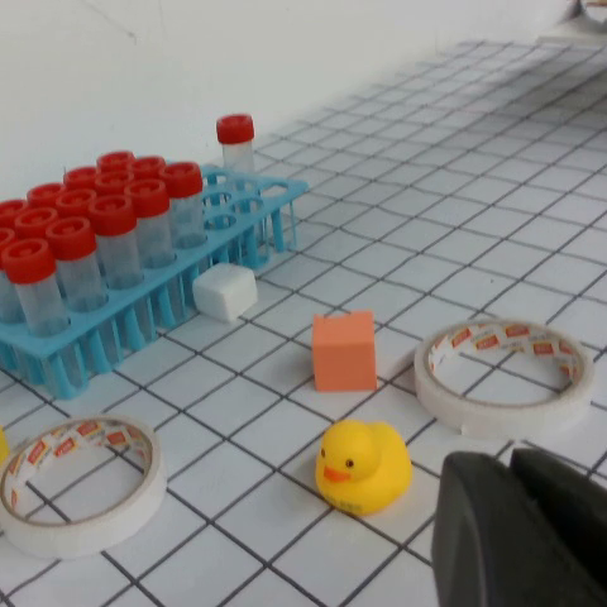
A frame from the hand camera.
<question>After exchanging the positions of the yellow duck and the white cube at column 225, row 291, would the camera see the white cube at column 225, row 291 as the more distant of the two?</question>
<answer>no</answer>
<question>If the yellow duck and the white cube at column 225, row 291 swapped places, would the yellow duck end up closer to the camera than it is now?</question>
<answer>no</answer>
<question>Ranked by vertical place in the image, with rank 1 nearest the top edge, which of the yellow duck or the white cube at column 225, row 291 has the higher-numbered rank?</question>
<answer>the yellow duck</answer>
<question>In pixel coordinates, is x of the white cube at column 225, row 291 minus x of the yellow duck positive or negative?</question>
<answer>negative</answer>
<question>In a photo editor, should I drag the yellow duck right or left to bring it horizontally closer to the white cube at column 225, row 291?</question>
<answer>left</answer>
